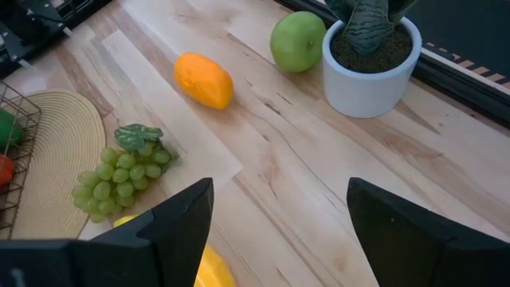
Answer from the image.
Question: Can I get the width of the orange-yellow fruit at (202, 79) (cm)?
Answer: 5.6

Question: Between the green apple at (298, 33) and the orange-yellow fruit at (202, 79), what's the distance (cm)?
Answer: 13.0

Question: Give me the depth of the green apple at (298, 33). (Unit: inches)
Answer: 12.1

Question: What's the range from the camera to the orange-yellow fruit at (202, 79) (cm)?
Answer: 32.9

